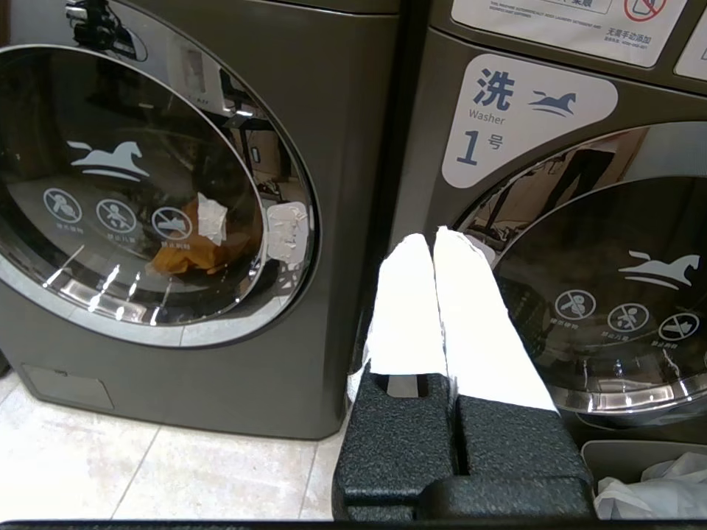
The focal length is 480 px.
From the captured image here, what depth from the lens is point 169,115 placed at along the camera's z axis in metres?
0.58

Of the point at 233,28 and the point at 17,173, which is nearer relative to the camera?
the point at 233,28

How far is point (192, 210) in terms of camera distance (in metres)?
0.67

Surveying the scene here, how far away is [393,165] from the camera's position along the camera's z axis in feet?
1.97

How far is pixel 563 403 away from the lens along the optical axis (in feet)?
2.43

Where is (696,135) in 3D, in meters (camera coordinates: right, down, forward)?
(0.344, -0.131, 0.449)

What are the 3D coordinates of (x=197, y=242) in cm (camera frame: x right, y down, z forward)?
(-22.2, -3.3, 70.7)

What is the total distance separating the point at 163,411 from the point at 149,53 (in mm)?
735

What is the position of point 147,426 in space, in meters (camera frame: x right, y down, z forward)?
(-0.436, 0.345, 1.056)

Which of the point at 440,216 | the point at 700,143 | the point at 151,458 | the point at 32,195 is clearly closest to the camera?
the point at 700,143

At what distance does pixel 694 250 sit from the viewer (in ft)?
1.79

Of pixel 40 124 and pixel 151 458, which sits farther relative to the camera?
pixel 151 458

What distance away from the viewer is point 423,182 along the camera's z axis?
56.1cm

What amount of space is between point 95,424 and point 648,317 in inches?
42.21

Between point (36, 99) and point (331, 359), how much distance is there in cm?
55.9

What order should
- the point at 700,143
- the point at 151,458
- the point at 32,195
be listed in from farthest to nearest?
the point at 151,458 → the point at 32,195 → the point at 700,143

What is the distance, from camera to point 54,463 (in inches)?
38.71

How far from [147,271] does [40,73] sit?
0.30 m

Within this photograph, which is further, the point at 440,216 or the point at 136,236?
the point at 136,236

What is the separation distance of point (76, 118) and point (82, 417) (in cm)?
71.8

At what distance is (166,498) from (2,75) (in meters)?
0.77

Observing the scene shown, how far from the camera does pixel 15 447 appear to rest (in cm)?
100.3

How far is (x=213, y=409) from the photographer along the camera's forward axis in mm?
989
